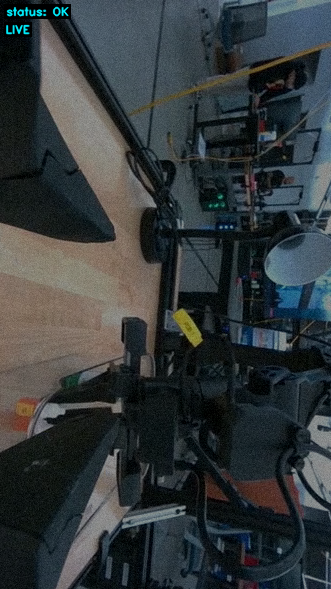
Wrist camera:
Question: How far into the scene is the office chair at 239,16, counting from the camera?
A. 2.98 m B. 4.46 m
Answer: B.

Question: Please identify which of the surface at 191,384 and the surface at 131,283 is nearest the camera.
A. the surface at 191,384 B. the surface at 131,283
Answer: A.

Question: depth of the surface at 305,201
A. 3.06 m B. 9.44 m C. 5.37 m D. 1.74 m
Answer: C.

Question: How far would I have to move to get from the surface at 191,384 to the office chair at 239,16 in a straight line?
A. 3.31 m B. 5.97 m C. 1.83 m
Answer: B.

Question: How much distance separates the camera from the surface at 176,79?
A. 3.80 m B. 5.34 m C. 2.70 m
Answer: A.

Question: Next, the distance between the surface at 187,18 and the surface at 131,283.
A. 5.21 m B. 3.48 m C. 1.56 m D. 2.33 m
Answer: A.

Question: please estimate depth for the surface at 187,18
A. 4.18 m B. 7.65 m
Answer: A.

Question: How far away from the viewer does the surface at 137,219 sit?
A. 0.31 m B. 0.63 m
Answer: B.

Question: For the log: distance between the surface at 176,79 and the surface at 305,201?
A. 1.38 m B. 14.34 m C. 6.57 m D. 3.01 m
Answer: D.

